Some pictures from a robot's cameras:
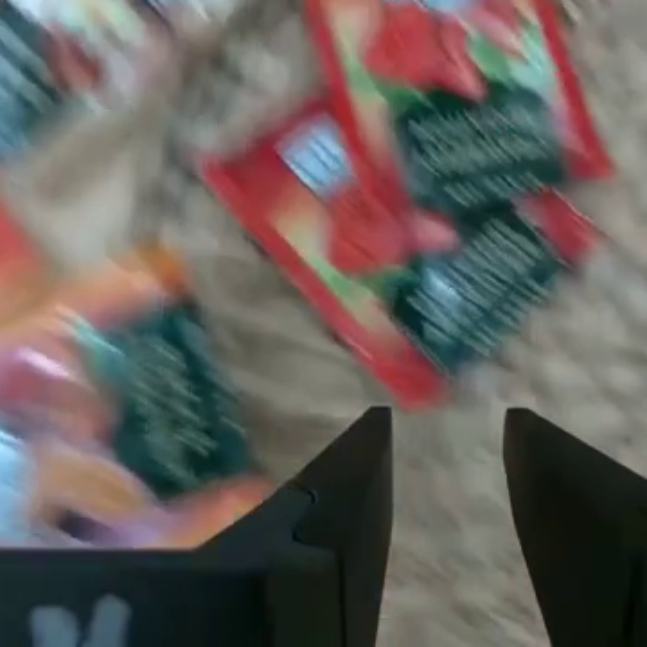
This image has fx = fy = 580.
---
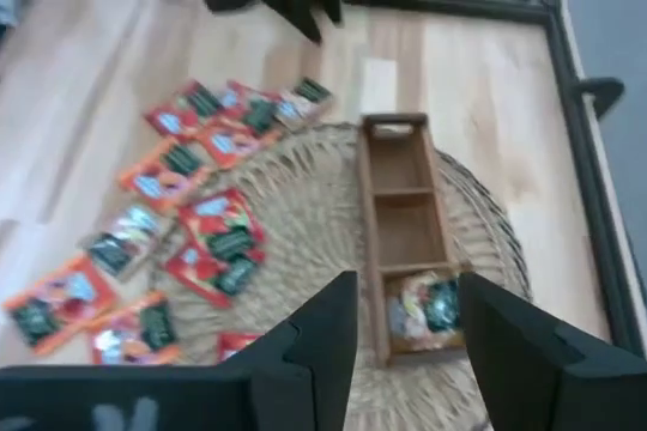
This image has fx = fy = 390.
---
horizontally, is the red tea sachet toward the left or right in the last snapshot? left
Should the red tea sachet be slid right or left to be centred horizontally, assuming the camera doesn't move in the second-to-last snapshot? left
